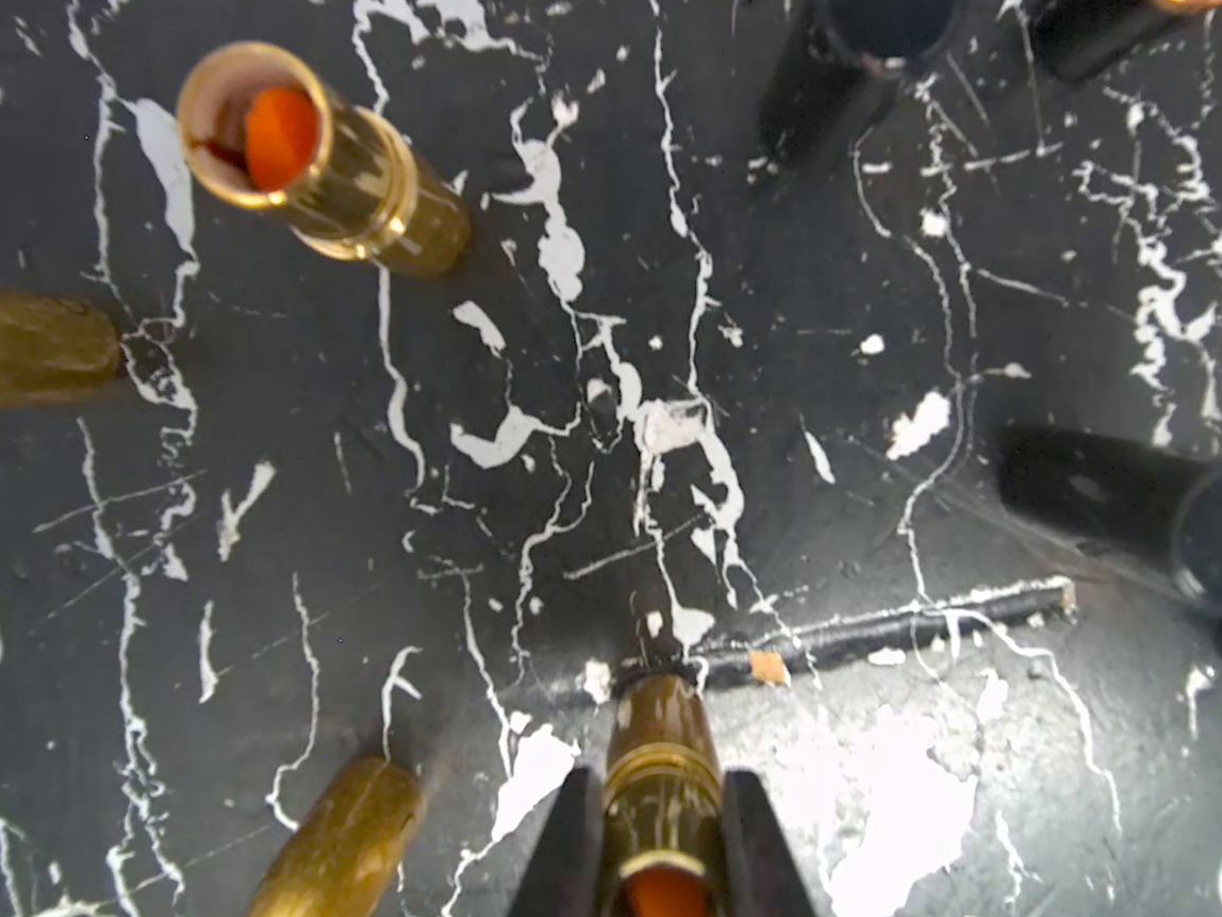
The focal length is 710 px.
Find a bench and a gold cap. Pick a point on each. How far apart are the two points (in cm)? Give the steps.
Bench: pixel (780, 314), depth: about 13.5 cm
Gold cap: pixel (328, 879), depth: about 11.3 cm
Difference in the image plane: about 11.4 cm
Depth difference = 13.5 - 11.3 = 2.2 cm
Total distance = sqrt(difference in the image plane^2 + depth difference^2) = sqrt(11.4^2 + 2.2^2) = 11.6 cm
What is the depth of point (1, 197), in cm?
13.2
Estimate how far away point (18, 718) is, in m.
0.137
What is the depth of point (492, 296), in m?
0.134
